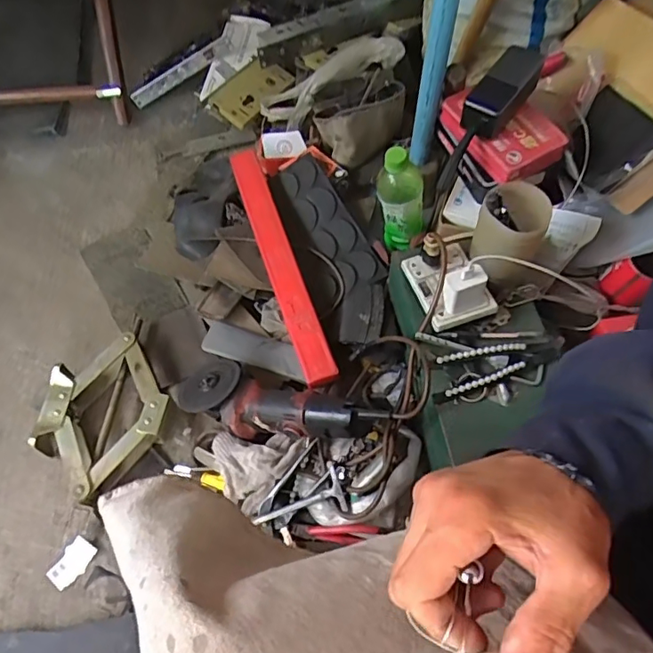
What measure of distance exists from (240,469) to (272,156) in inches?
19.27

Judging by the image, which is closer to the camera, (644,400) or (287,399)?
(644,400)

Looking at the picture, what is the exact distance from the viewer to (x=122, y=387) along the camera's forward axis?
769 mm

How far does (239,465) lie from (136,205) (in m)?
0.485

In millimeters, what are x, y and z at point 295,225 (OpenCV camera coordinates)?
(-46, -150, 803)

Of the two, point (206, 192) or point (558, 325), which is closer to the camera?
point (558, 325)

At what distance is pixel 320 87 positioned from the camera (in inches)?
30.74

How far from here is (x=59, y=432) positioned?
0.709 metres

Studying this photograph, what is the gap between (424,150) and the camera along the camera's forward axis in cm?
74.5

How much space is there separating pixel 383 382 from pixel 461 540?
1.617 ft

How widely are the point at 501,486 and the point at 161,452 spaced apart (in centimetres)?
58.5

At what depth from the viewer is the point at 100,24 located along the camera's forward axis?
0.871m

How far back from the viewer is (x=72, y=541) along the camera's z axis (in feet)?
2.257

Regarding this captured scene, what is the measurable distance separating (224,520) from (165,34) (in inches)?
36.52

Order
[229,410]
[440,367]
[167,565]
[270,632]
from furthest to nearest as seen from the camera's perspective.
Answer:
1. [229,410]
2. [440,367]
3. [167,565]
4. [270,632]

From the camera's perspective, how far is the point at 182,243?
84.6 centimetres

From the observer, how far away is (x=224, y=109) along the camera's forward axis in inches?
35.31

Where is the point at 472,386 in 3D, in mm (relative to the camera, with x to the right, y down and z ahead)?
(167, 69, 617)

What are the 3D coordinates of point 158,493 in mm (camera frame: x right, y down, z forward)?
(-128, 127, 412)

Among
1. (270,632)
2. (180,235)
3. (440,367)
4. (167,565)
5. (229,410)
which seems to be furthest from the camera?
(180,235)

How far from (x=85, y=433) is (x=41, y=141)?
21.33 inches

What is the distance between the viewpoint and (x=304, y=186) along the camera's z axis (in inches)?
31.78

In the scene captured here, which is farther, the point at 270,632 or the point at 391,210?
the point at 391,210
